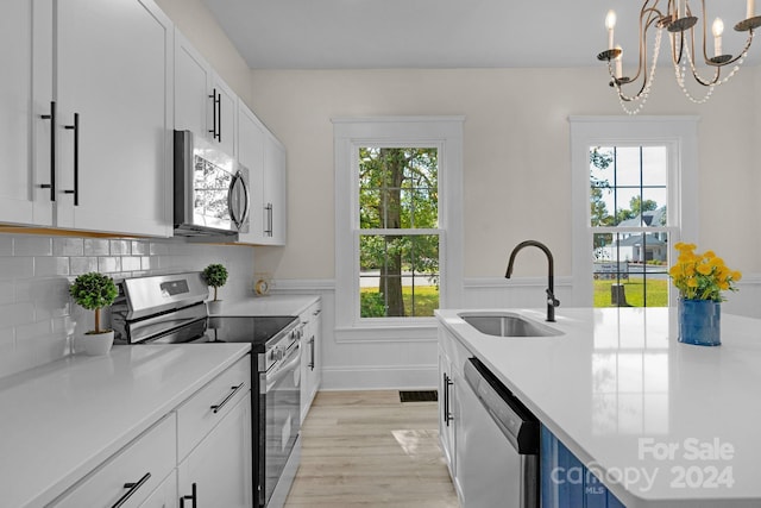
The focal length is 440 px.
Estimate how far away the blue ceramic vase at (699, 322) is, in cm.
152.7
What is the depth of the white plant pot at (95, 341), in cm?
158.9
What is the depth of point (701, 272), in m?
1.501
